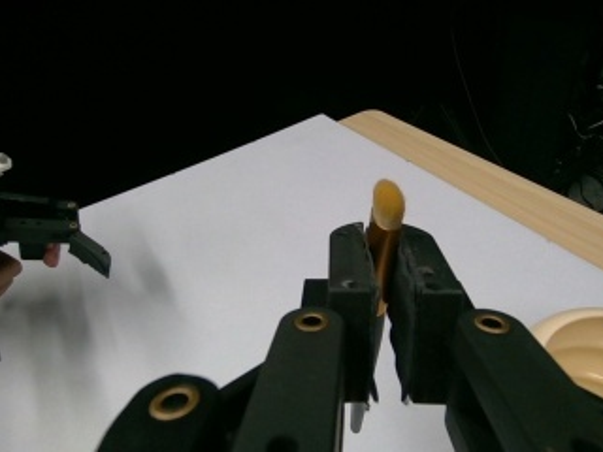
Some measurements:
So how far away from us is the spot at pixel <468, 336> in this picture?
6.2 centimeters
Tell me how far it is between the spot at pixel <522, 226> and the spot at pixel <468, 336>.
38.0 centimeters
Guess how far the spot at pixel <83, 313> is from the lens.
40.5 centimeters
